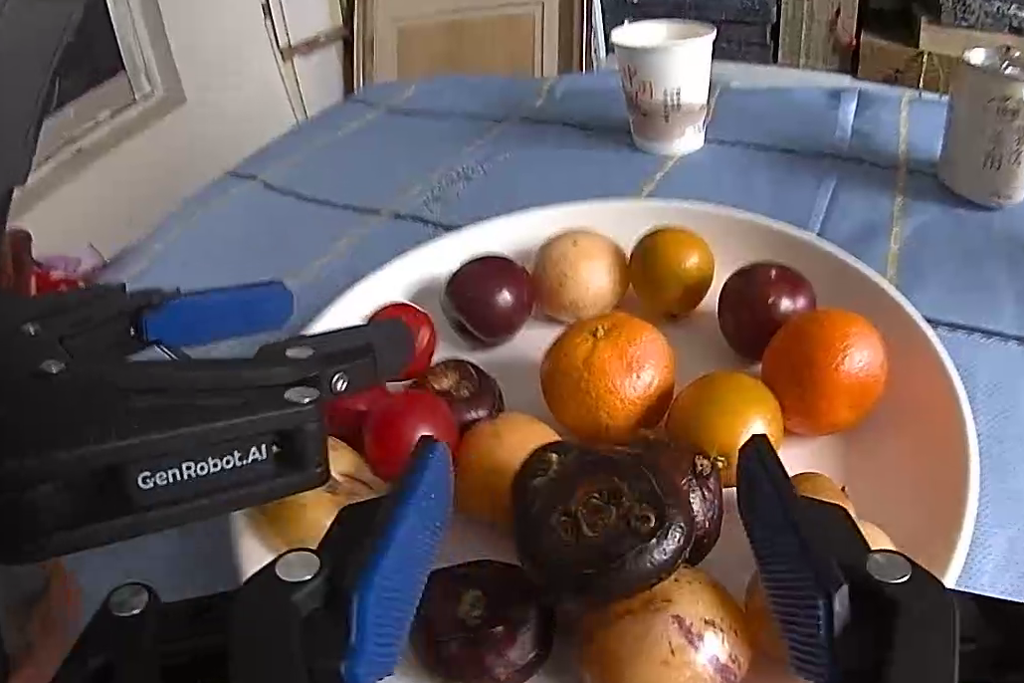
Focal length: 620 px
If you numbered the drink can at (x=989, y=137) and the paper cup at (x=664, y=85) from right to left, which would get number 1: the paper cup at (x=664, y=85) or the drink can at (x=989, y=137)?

the drink can

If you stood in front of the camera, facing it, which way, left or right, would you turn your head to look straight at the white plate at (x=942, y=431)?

left

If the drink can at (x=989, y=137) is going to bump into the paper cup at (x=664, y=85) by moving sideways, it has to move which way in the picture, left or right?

left

